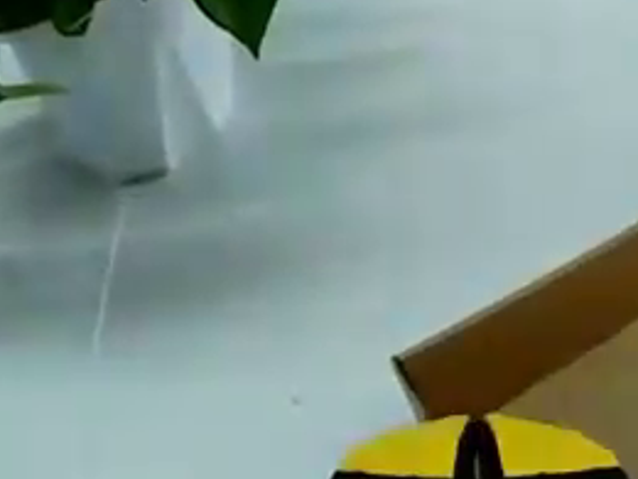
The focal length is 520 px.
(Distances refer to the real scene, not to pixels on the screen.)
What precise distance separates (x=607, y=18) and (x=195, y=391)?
429mm

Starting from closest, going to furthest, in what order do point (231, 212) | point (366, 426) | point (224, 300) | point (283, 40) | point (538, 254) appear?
1. point (366, 426)
2. point (538, 254)
3. point (224, 300)
4. point (231, 212)
5. point (283, 40)

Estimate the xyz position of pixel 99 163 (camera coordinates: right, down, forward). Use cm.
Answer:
(-15.1, -4.5, 32.5)

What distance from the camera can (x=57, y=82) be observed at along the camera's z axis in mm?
258

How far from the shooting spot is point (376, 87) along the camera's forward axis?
0.35 metres

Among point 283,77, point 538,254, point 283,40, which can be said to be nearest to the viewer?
point 538,254

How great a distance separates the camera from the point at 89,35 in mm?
235

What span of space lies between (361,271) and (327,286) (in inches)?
0.72

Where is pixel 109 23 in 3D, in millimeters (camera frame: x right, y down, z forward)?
(-114, -102, 233)

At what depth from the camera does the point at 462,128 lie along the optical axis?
0.31 meters

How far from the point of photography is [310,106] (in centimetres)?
34.9

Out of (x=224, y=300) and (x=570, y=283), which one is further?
(x=224, y=300)

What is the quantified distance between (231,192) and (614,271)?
21.5 centimetres

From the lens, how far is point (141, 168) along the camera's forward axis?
324 mm

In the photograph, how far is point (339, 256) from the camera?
261 mm

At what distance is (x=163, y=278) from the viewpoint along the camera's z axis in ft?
0.90

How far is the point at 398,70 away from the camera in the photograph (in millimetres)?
360

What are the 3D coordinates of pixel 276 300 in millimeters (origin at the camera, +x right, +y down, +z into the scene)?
(-22, 29, 251)

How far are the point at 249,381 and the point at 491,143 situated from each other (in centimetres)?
19.2

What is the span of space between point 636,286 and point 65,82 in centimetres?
30.4

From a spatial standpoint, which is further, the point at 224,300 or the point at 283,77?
the point at 283,77

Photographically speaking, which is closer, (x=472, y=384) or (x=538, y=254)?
(x=472, y=384)

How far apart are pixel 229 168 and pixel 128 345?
127 mm
